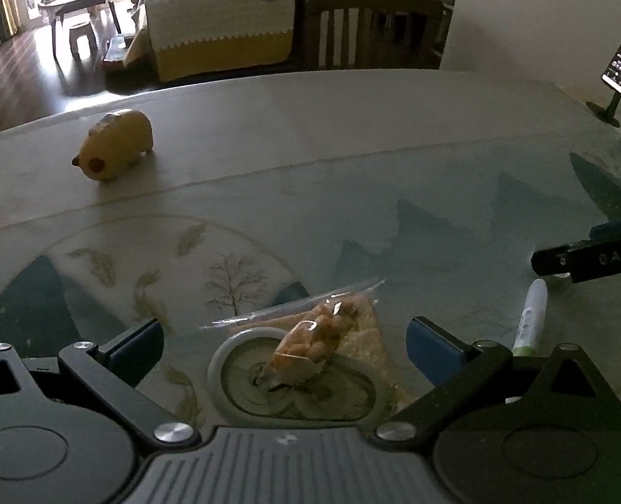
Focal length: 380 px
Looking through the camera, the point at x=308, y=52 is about 90 cm away.
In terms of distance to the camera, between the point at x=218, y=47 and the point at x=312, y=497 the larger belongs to the point at x=218, y=47.
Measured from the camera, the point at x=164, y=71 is 155 cm away.
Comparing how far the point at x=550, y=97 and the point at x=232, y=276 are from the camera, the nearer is the point at x=232, y=276.
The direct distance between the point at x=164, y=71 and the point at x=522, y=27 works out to 151 cm.
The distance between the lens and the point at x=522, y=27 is 72 cm.
